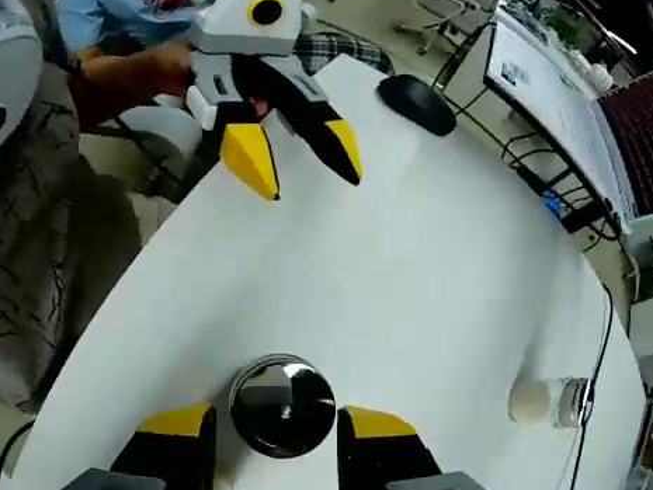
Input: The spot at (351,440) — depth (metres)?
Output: 0.081 m
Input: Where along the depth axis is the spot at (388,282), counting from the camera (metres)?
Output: 0.241 m
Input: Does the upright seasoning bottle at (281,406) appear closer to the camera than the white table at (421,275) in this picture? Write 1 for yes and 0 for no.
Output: 1
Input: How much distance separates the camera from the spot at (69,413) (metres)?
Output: 0.134 m
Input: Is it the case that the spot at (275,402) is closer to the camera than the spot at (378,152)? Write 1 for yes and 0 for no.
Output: 1
